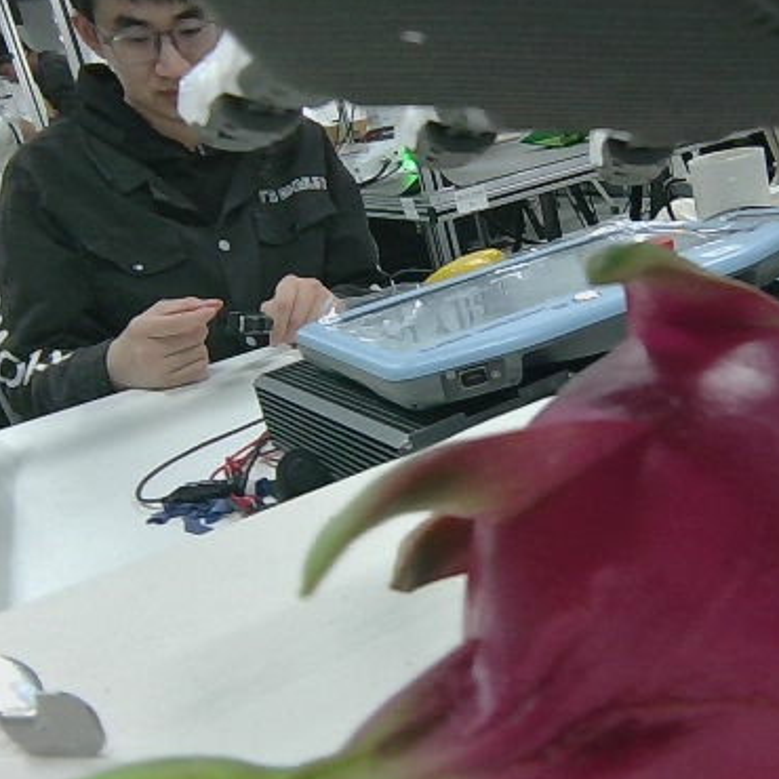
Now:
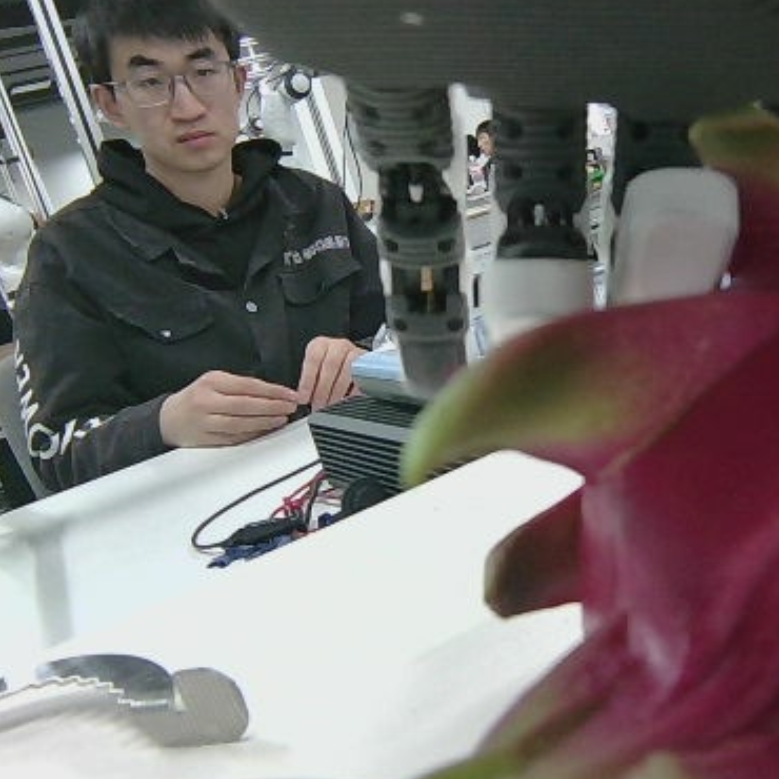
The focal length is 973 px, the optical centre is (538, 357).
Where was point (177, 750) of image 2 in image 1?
[42, 759]
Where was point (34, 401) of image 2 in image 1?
[4, 327]
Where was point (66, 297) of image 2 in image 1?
[39, 226]
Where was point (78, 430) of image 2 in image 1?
[41, 363]
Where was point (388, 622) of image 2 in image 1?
[254, 644]
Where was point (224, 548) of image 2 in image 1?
[164, 504]
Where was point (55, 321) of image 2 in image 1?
[27, 249]
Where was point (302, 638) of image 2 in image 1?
[175, 652]
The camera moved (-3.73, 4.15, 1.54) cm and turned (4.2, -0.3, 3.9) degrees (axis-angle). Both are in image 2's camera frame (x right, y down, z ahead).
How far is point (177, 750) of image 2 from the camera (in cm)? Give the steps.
In image 1: (42, 759)
Lens distortion: small
Without the rotation = (42, 759) rotated by (-4.2, 0.3, -3.9) degrees = (63, 878)
Parallax in y = 878 − 750 = 128 px
Pixels from centre = 878 − 357 = 521 px
Depth = (focal length × move down − pixels from centre × move ahead) / parallax = (973 × 4.15 − 521 × 1.54) / 128 = (4037.95 − 802.34) / 128 = 3235.61 / 128 = 25.3 cm
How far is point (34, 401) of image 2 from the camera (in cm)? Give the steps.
In image 1: (4, 327)
Lens distortion: small
Without the rotation = (4, 327) rotated by (-4.2, 0.3, -3.9) degrees = (11, 434)
Parallax in y = 434 − 401 = 33 px
Pixels from centre = 434 − 357 = 77 px
Depth = (focal length × move down − pixels from centre × move ahead) / parallax = (973 × 4.15 − 77 × 1.54) / 33 = (4037.95 − 118.58) / 33 = 3919.37 / 33 = 118.8 cm
